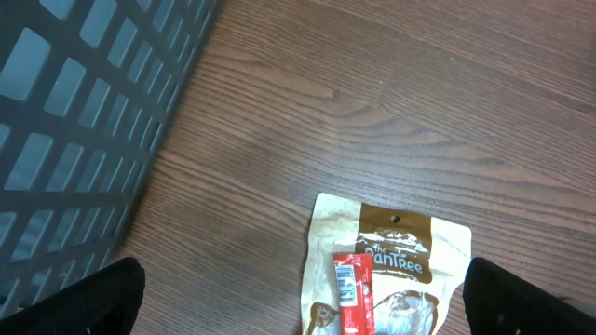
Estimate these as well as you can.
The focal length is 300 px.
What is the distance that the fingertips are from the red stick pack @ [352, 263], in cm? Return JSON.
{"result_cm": 17.8}
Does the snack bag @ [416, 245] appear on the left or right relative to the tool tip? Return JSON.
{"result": "right"}
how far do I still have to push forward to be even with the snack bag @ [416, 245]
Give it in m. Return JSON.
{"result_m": 0.147}
